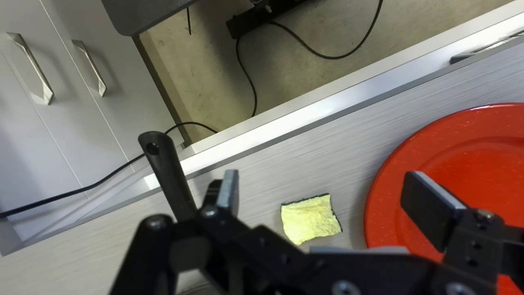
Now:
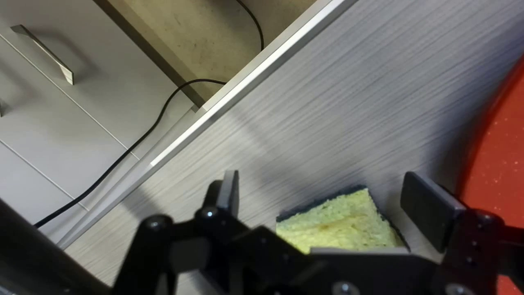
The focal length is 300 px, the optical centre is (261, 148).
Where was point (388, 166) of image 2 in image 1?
[344, 186]
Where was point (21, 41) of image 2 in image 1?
[76, 53]
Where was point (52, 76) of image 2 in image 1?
[89, 86]
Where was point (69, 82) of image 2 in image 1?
[100, 94]
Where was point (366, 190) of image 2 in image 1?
[332, 195]
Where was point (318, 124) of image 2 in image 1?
[319, 159]
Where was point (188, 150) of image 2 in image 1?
[253, 157]
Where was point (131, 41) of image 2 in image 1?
[149, 76]
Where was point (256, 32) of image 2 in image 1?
[252, 101]
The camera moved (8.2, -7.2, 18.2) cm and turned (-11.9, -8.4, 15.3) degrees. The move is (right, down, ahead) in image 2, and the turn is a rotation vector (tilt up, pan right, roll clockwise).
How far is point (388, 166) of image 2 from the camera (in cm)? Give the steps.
In image 1: (344, 186)
Lens distortion: small
With the camera's turn undone = (344, 186) rotated by (11.9, 8.4, -15.3) degrees = (393, 94)
Parallax in y = 94 − 166 = -72 px
Pixels from centre = 94 − 148 = -54 px
Depth = (focal length × move down − pixels from centre × move ahead) / parallax = (300 × (-7.2) − (-54) × 18.2) / (-72) = (-2160 − (-982.8)) / (-72) = -1177.2 / (-72) = 16.4 cm
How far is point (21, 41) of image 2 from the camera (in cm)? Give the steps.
In image 1: (76, 53)
Lens distortion: small
With the camera's turn undone = (76, 53) rotated by (11.9, 8.4, -15.3) degrees = (96, 39)
Parallax in x = 96 − 21 = 75 px
Pixels from centre = 96 − 261 = -165 px
Depth = (focal length × move right − pixels from centre × move ahead) / parallax = (300 × 8.2 − (-165) × 18.2) / 75 = (2460 − (-3003)) / 75 = 5463 / 75 = 72.8 cm
